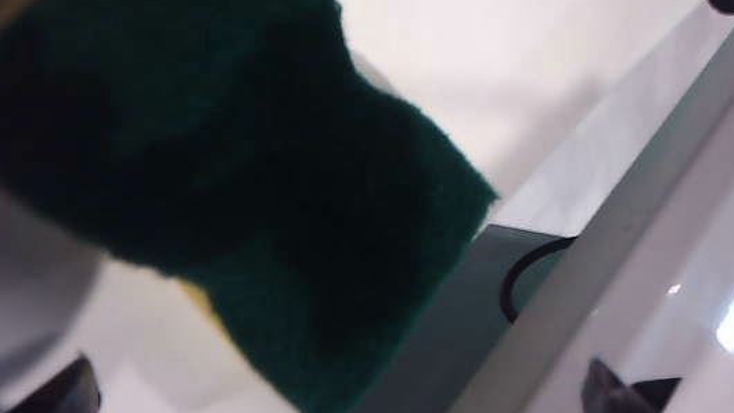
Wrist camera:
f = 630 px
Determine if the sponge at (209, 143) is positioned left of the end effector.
Yes.

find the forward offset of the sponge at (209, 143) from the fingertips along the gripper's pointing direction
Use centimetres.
3.7cm or so.

